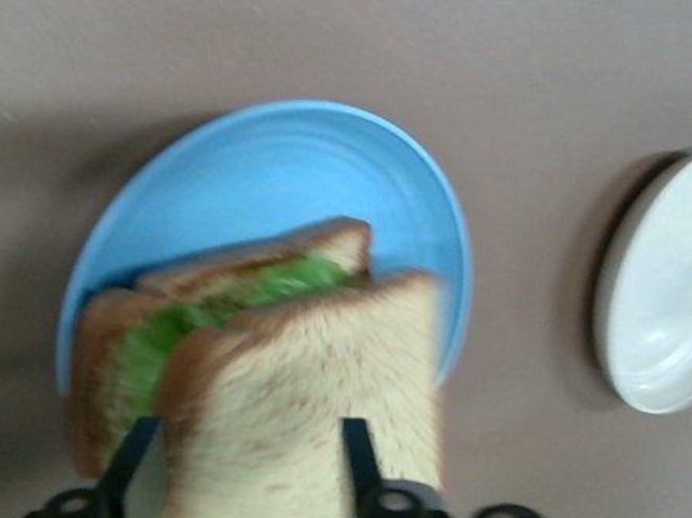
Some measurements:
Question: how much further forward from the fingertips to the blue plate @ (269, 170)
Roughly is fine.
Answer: 11 cm or so.

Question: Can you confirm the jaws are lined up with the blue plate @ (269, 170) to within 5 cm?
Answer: Nope

